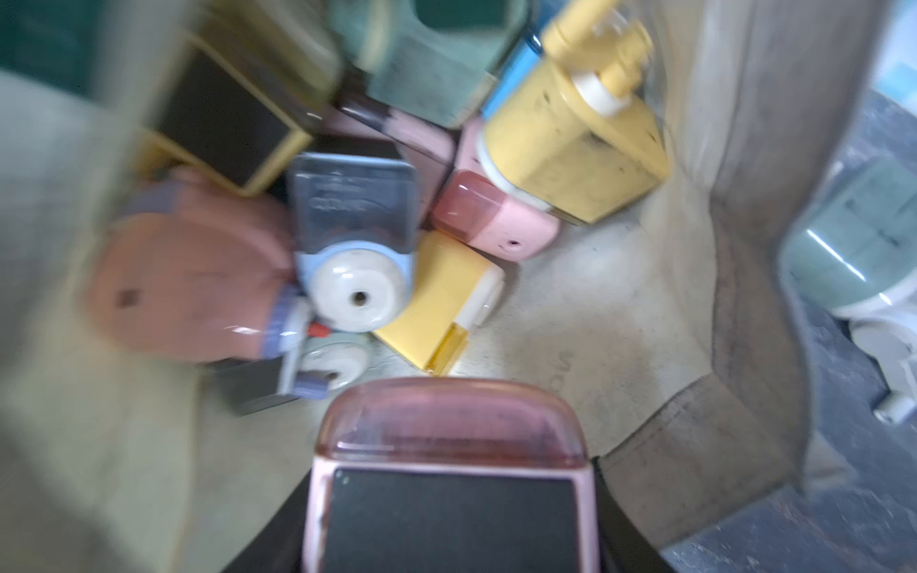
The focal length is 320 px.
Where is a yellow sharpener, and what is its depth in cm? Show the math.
Pixel: (456, 279)
Opposite edges: (404, 357), (472, 249)
Span in the image = √((472 - 404)² + (357 - 249)²) = 128 px
Actual span ≈ 7.7 cm
Distance = focal length × actual span / span in the image = 320 × 7.7 / 128 = 19.2 cm
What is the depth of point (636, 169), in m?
0.158
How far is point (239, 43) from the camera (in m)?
0.124
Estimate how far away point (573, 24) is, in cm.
12.1
